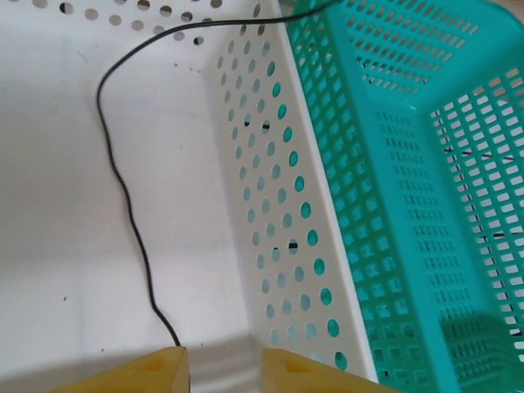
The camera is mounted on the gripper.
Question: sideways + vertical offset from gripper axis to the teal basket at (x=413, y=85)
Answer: Move the gripper 193 mm right and 36 mm up.

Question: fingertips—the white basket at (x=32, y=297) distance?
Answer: It's 131 mm.

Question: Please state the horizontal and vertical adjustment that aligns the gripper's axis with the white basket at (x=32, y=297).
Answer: The sideways and vertical offset from the gripper's axis to the white basket at (x=32, y=297) is 94 mm left and 40 mm down.

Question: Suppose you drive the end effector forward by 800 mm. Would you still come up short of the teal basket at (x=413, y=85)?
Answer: Nope

